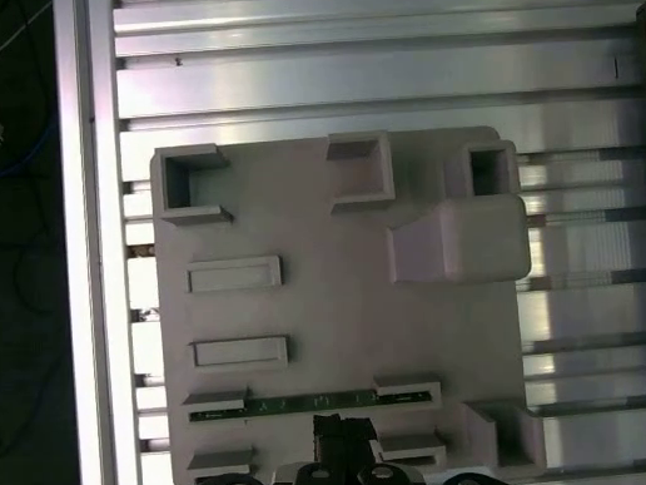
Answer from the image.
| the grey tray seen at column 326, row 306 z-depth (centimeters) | 30.0 |
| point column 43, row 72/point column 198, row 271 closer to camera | point column 198, row 271 |
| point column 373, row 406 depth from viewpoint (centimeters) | 27.9 |
